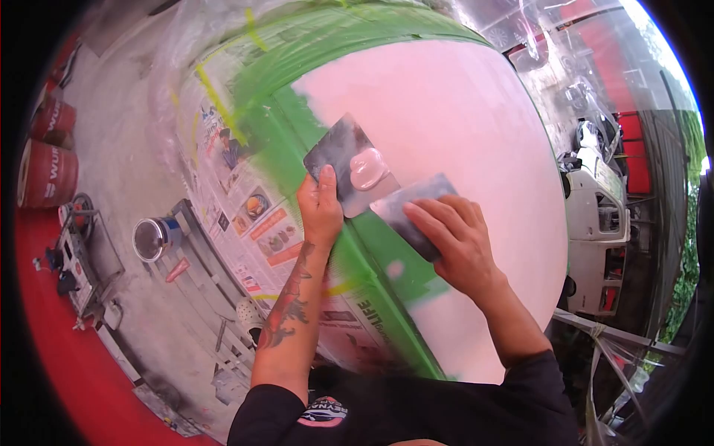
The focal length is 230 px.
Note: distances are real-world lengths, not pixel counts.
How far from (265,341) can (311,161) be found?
25.7 cm

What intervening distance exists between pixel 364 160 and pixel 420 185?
85 millimetres

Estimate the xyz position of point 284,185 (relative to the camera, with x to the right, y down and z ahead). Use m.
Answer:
(-0.131, -0.070, 0.363)

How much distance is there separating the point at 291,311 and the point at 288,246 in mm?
158

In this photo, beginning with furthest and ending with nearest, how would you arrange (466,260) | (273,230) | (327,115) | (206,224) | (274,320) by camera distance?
(206,224) → (273,230) → (327,115) → (274,320) → (466,260)

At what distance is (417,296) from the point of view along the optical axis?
0.43 metres

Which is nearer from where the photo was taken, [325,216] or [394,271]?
[325,216]

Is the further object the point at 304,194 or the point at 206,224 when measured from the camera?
the point at 206,224

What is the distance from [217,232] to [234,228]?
21.1 centimetres

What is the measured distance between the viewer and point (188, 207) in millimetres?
810

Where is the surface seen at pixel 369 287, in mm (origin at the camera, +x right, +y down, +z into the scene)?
(11, 108, 405)

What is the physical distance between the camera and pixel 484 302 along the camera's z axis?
10.15 inches

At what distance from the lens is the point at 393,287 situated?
415 mm

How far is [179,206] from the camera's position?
0.79 m

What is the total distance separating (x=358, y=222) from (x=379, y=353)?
29.8cm

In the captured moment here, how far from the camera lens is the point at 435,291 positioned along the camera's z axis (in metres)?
0.45

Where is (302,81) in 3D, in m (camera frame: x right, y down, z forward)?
(-0.114, -0.274, 0.357)

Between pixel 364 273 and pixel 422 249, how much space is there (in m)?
0.17

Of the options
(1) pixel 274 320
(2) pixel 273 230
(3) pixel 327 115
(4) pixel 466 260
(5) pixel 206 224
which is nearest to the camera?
(4) pixel 466 260

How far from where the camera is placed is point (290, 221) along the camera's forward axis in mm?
383

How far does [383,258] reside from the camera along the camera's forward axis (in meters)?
0.41

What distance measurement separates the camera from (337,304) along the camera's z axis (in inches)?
17.04
